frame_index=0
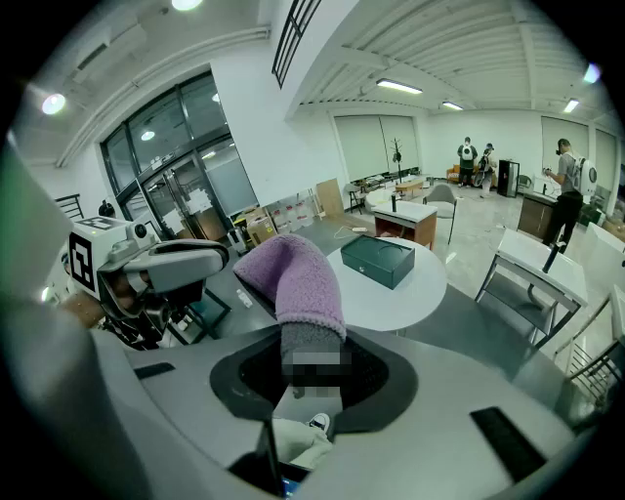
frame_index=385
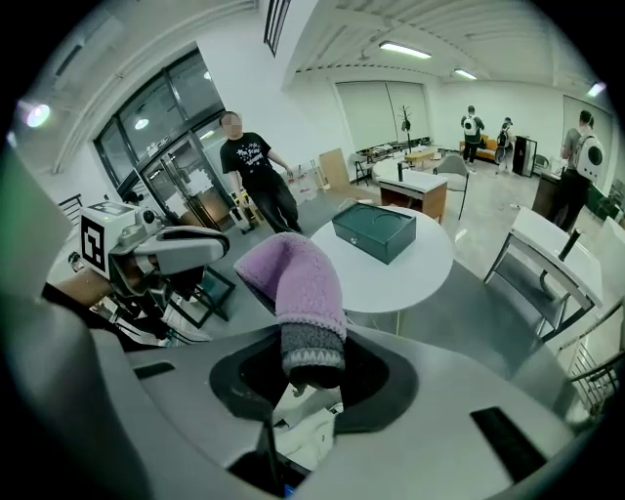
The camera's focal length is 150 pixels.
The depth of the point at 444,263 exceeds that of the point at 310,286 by 23 centimetres.
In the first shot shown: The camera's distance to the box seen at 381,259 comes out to 47 centimetres.
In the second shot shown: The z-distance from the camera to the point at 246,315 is 126 centimetres.
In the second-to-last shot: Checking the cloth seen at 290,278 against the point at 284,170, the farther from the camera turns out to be the point at 284,170.
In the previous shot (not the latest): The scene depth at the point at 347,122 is 323 centimetres.
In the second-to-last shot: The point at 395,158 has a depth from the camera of 369 centimetres.
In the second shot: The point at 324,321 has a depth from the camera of 7 centimetres.
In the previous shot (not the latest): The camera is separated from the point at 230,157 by 282 centimetres.
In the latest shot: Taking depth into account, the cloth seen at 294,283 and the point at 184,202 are 439 centimetres apart.
